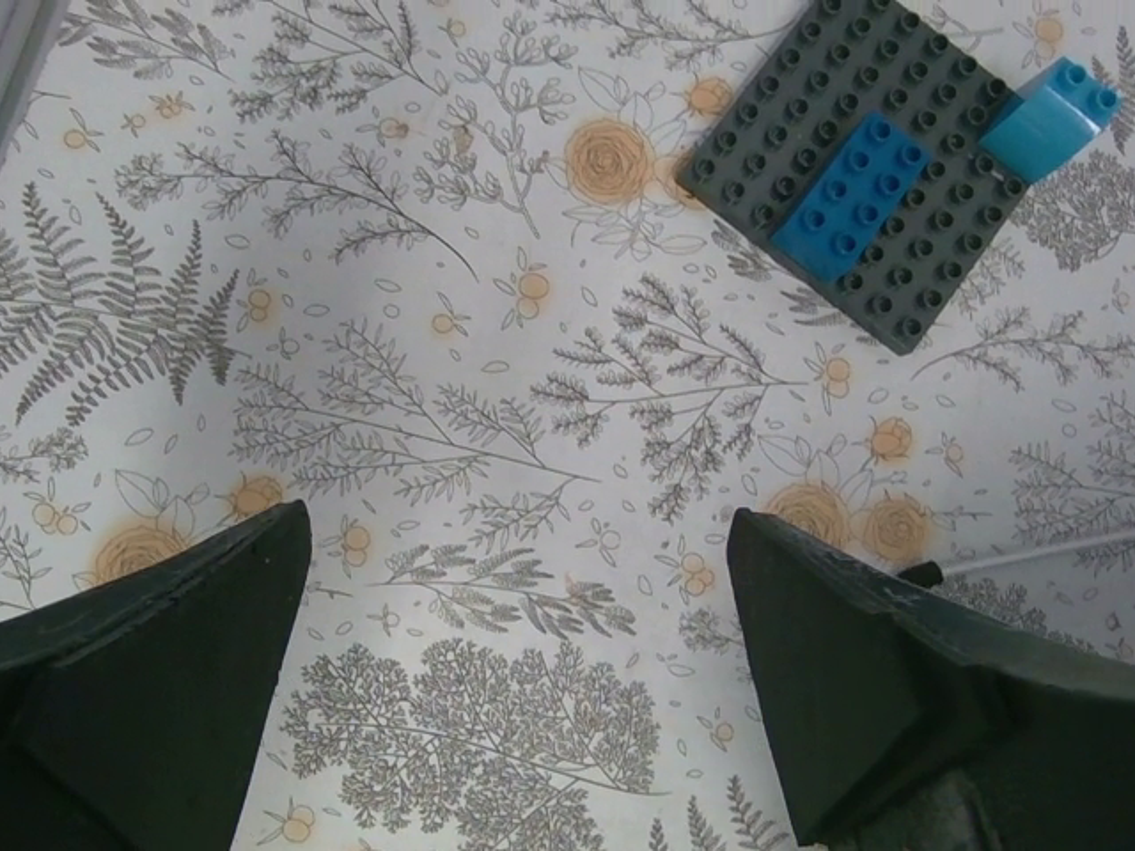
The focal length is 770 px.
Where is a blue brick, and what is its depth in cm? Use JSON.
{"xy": [857, 190], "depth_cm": 31.2}
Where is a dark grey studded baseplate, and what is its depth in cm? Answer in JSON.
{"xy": [862, 61], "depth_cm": 33.7}
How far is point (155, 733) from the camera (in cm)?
9.0
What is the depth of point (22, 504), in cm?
31.3
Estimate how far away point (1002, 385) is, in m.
0.34
